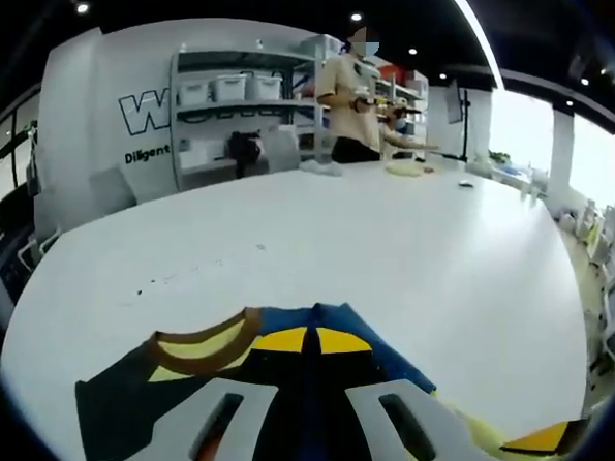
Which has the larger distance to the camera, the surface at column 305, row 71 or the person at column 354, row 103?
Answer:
the surface at column 305, row 71
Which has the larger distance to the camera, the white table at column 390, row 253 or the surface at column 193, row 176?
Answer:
the surface at column 193, row 176
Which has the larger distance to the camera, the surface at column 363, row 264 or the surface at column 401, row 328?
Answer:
the surface at column 363, row 264
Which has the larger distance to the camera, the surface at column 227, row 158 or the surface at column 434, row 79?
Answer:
the surface at column 434, row 79
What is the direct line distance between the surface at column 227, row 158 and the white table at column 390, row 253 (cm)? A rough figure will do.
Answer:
191 centimeters
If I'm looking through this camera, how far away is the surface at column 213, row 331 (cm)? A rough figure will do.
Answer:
21 centimeters
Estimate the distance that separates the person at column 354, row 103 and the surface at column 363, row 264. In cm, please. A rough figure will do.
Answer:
102 centimeters
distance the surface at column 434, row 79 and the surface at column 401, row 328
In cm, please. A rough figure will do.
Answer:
605 centimeters
